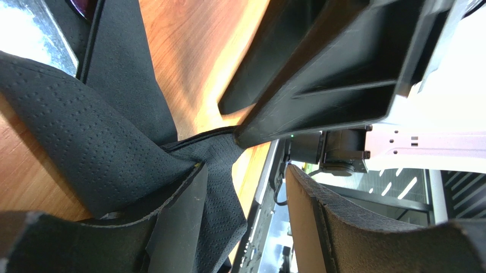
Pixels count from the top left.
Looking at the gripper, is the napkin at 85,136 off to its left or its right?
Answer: left
